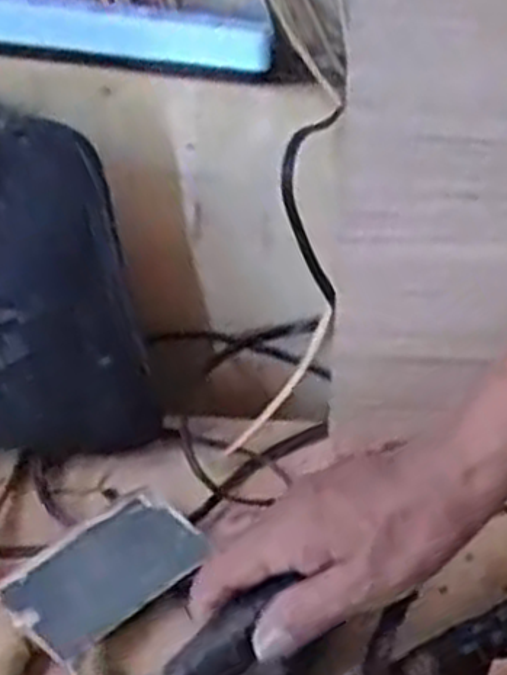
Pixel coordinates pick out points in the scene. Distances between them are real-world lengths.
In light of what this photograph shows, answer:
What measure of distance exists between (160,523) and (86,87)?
244 mm

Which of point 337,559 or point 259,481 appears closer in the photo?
point 337,559

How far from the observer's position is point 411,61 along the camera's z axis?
1.810 feet

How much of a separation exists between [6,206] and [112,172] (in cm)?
8.5

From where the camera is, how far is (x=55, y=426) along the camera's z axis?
24.05 inches

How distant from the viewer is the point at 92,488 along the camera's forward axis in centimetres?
61.2

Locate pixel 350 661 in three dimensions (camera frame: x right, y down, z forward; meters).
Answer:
(0.047, 0.160, 0.526)

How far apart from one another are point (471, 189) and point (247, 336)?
0.547 ft

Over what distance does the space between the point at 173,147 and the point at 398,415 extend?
19.8 cm

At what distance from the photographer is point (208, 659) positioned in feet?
1.508

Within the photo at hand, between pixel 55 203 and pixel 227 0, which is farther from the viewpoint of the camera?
pixel 227 0

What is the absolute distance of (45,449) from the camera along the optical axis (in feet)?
2.032

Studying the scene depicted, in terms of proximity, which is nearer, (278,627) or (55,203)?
(278,627)

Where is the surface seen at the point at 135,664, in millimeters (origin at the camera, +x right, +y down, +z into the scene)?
(-58, 159, 528)

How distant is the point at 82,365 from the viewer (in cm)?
59.5

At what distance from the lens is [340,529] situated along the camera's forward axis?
44.0 cm

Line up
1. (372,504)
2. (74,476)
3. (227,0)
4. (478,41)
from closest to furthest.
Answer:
1. (372,504)
2. (478,41)
3. (74,476)
4. (227,0)

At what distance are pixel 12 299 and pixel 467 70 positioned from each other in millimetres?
256

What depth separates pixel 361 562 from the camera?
43.8cm

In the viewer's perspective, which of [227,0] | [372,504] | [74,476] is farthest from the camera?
[227,0]

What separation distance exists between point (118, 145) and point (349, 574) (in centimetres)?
30.5

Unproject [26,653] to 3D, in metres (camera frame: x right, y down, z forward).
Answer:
(-0.111, 0.155, 0.537)

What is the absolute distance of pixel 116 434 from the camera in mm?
631
